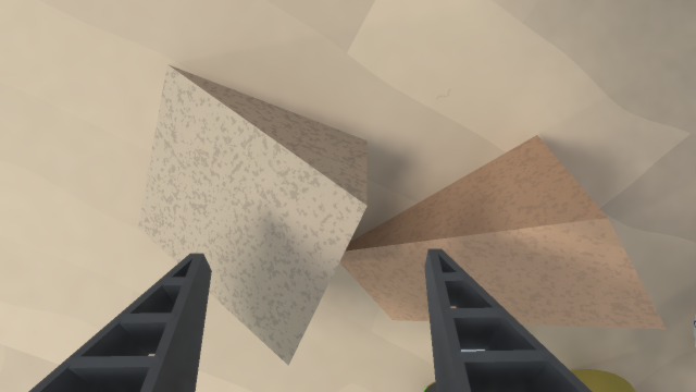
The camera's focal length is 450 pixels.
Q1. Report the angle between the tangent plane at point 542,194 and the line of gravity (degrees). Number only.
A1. 0

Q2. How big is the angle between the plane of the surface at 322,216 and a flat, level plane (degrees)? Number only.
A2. 32

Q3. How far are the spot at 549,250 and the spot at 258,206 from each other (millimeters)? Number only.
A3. 91

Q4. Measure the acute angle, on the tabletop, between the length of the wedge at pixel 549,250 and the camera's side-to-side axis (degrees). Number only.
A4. 36

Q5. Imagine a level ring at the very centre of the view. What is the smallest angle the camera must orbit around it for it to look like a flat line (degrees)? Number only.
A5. 60

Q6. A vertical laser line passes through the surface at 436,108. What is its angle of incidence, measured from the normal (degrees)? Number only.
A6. 0

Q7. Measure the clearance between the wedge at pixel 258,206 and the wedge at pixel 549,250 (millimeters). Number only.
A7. 6

